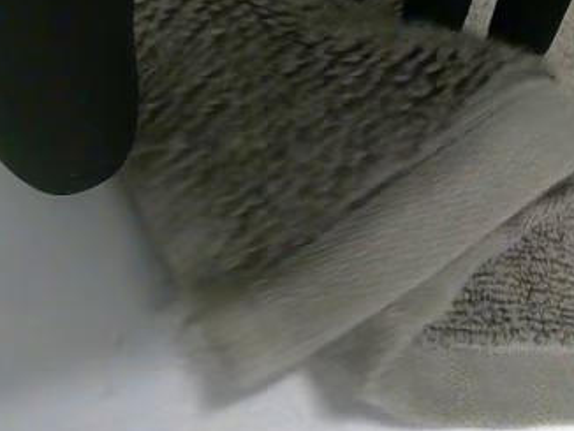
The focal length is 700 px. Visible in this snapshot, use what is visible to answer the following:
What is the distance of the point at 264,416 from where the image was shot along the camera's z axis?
0.380 feet

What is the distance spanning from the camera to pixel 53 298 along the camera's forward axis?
106 mm

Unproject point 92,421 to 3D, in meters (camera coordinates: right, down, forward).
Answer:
(-0.026, 0.028, 0.102)

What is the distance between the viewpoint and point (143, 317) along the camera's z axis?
0.112 metres

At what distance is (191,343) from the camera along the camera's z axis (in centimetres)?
11.4

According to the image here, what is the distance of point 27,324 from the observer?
103mm

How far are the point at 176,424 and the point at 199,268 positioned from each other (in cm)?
2.4

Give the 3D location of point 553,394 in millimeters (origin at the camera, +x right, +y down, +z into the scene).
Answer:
(61, 41, 156)

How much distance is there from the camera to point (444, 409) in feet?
0.445

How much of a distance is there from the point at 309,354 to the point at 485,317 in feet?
0.165

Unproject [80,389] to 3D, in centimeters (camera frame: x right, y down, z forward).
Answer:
(-2.8, 2.4, 10.3)

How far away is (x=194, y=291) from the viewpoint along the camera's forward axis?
114mm

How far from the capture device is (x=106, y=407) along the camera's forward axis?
104 mm

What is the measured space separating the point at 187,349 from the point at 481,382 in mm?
67

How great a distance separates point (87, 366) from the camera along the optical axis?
105mm
